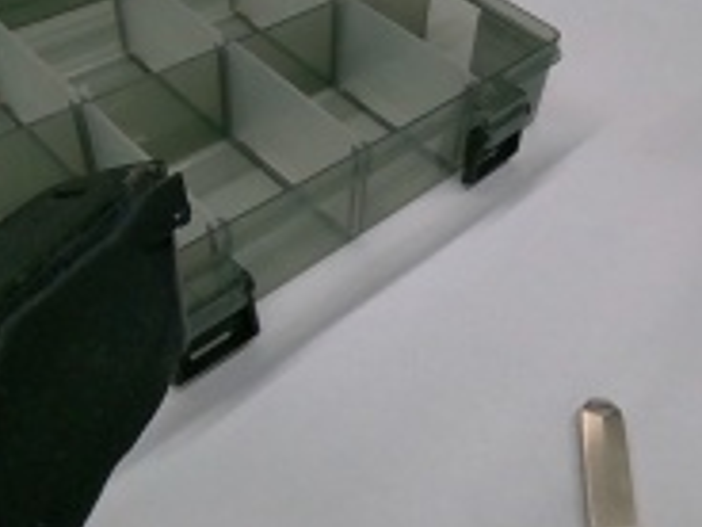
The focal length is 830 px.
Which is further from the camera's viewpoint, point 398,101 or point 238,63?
point 398,101

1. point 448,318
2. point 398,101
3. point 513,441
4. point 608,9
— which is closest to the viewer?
point 513,441

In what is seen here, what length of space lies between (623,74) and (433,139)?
0.126 metres

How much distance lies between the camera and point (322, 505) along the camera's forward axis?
21.4 centimetres

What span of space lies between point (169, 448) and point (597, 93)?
213mm

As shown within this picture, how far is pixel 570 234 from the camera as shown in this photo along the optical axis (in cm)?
27.7

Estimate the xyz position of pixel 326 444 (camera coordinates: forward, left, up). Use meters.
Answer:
(0.225, 0.005, -0.047)

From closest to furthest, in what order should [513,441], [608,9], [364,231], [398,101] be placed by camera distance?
[513,441] → [364,231] → [398,101] → [608,9]

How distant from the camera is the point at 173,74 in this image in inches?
10.43

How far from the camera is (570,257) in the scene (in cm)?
27.0

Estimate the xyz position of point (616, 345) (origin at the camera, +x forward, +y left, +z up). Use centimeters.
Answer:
(24.7, -8.1, -2.6)

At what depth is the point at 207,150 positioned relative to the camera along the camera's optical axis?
0.964 ft

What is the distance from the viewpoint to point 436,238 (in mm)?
274

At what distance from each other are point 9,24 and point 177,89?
2.68 inches

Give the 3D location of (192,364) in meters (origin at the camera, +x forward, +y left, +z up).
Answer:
(0.233, 0.040, -0.026)

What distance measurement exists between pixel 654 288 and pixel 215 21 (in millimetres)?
205

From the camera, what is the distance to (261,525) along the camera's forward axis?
8.33 inches

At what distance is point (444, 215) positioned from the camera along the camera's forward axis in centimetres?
28.0

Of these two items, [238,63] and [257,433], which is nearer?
[257,433]

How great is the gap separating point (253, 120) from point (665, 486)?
17.0 cm

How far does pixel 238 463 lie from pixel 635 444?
0.348ft

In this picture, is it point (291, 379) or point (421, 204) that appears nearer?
point (291, 379)

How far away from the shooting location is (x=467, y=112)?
10.48 inches
